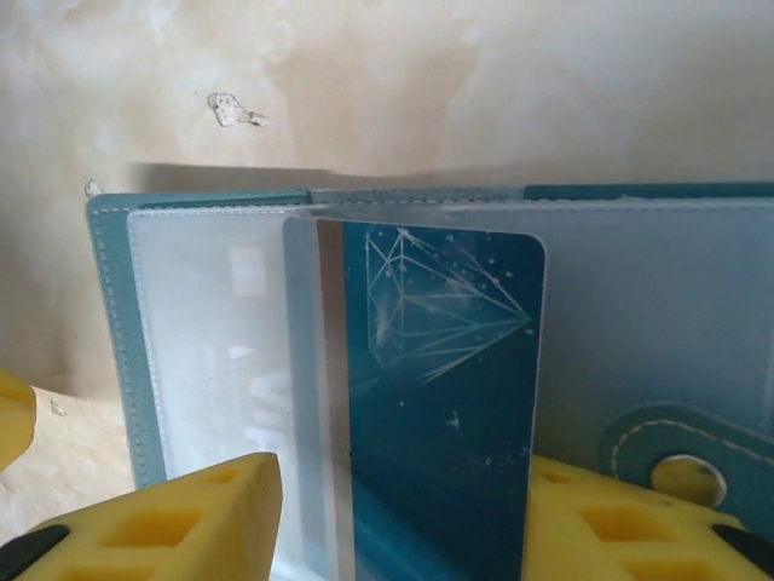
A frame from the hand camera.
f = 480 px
You're looking through the wrist camera. How would you move to aim straight at the dark teal credit card (centimetres)? Roughly is fine. Format: JSON Count right and up as positive.
Answer: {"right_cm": 1, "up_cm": 2}
